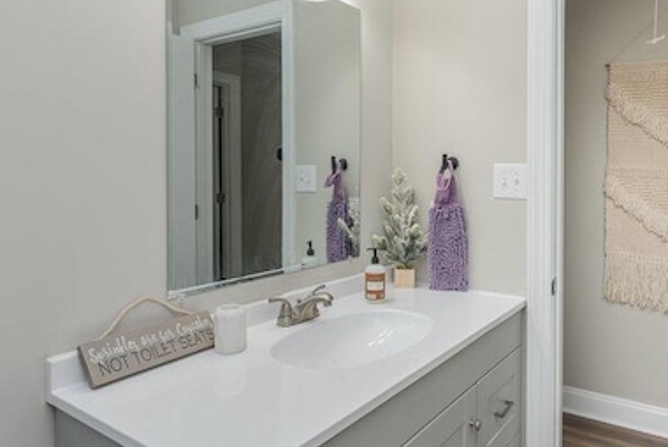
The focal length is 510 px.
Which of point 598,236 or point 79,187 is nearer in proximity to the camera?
point 79,187

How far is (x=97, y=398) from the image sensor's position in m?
1.05

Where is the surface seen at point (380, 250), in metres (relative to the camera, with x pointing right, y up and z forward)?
(0.18, -0.10, 1.87)

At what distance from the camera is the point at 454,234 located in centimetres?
174

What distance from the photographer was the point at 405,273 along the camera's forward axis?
183 centimetres

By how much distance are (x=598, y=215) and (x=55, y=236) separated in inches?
88.3

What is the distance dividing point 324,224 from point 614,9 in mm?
1801

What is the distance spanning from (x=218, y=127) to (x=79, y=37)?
375 mm

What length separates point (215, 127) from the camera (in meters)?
1.37

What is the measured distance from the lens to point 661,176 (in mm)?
2133

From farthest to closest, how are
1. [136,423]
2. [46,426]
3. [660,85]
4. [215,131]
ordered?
[660,85] > [215,131] > [46,426] > [136,423]

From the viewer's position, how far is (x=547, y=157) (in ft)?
5.07

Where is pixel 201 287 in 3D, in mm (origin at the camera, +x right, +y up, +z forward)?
(-320, -155, 1349)

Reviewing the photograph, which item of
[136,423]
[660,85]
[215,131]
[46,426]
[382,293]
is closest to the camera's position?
[136,423]

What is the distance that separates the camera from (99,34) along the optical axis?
1134 millimetres

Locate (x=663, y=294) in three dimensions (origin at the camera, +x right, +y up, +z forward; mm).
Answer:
(1540, -336, 2195)

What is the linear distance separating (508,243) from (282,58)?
95cm

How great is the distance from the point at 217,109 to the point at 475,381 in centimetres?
100

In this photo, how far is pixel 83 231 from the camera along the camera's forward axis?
1.14m

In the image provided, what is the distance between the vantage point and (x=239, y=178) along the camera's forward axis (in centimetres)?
145

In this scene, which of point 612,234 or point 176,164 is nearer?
point 176,164

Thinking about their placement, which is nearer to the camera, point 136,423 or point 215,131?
point 136,423

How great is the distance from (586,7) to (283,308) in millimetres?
2090
